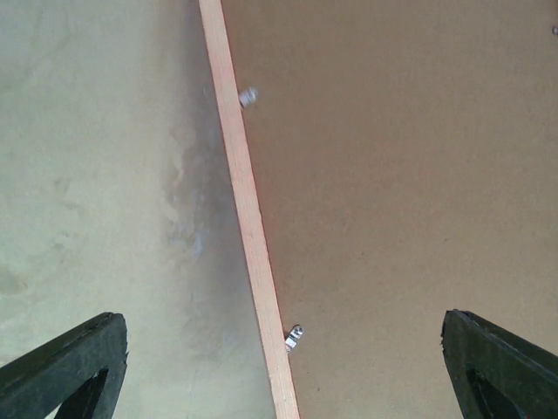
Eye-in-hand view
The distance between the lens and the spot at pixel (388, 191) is 26.9 cm.
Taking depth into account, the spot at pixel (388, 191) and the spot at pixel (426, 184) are 3.4 cm apart.
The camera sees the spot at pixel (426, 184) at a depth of 27.4 cm.
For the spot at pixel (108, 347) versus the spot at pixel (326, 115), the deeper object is the spot at pixel (326, 115).
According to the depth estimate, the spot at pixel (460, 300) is 27.4 cm from the camera.
